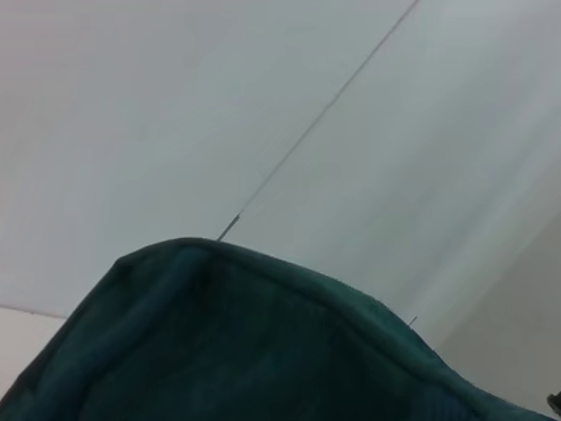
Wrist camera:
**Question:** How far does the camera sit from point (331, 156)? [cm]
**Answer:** 77.1 centimetres.

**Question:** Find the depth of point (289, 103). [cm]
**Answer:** 66.5 centimetres.

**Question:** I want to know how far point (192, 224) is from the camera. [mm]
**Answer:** 684 millimetres.

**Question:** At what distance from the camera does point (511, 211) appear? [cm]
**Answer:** 135.6 centimetres.

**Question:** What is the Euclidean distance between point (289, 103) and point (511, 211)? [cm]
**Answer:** 79.9 centimetres.

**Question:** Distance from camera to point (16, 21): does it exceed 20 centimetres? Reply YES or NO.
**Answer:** YES.

